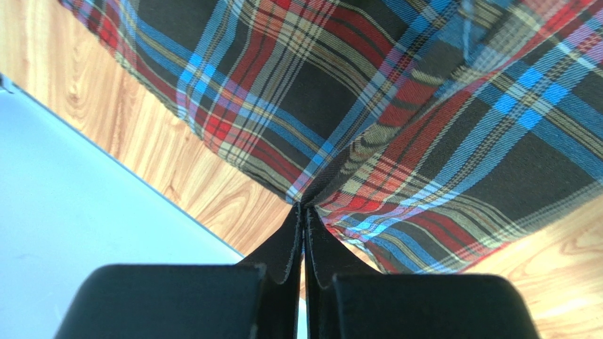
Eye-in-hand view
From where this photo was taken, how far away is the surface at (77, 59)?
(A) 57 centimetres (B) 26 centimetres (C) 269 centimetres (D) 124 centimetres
B
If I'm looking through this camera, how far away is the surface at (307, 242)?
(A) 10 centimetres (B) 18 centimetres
A
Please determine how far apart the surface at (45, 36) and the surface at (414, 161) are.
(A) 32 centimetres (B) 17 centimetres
A
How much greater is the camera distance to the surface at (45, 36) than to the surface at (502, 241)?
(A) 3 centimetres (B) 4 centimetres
B
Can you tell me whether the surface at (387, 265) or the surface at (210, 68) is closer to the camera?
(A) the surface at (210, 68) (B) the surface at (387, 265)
A
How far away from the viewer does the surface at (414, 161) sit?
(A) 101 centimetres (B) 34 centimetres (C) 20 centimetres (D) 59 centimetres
C
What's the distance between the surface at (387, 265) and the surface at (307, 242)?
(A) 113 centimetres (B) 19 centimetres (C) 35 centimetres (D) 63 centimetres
B
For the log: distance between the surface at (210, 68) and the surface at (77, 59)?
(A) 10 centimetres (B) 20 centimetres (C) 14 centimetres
C
